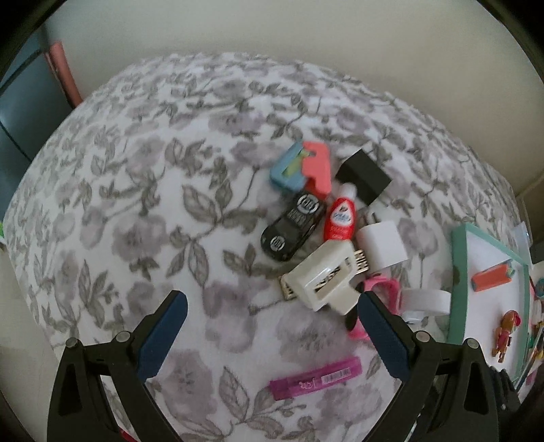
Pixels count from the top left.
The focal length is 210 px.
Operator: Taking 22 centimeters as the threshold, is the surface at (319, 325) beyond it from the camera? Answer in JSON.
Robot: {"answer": false}
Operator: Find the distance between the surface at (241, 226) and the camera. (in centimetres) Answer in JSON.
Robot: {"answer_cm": 19}
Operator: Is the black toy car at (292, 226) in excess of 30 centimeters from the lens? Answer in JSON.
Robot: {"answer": false}
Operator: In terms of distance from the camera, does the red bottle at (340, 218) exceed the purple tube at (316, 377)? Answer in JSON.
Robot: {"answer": true}
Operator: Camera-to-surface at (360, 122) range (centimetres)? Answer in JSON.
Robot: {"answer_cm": 25}
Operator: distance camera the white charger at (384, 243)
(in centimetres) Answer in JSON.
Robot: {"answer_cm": 16}
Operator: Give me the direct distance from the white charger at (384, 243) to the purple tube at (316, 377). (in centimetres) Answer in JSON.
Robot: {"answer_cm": 13}
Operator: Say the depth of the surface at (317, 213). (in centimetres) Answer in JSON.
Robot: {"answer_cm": 18}
